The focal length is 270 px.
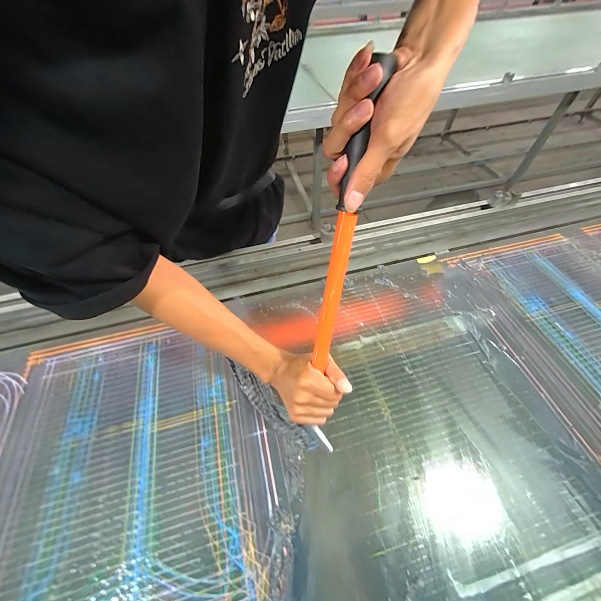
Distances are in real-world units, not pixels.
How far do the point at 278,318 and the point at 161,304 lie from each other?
240 millimetres

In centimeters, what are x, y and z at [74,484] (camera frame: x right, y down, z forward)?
(-31.7, 25.8, 37.9)

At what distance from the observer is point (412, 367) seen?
0.472 meters

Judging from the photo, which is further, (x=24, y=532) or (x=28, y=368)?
(x=28, y=368)

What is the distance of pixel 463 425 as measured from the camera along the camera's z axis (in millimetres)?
419

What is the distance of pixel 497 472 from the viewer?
386 mm

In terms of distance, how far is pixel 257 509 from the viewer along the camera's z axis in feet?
1.184

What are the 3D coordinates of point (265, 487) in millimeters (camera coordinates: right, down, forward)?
(-48, 260, 375)

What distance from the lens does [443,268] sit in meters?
0.597

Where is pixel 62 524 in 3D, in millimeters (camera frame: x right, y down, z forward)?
(-313, 294, 354)

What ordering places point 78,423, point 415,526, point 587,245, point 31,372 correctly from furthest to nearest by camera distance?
point 587,245 → point 31,372 → point 78,423 → point 415,526

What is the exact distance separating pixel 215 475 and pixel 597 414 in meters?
0.596

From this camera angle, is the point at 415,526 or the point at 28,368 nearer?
the point at 415,526

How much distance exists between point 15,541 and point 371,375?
53.3cm

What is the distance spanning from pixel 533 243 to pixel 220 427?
789 mm

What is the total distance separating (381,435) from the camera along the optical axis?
0.410m

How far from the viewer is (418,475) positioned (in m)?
0.380

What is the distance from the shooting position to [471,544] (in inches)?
13.41

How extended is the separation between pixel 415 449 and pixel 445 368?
0.490 ft

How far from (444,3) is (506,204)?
59.5cm

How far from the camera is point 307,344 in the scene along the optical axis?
0.508 m

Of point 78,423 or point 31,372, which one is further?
point 31,372

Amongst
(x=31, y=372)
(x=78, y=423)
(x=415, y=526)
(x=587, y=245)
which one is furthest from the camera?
(x=587, y=245)
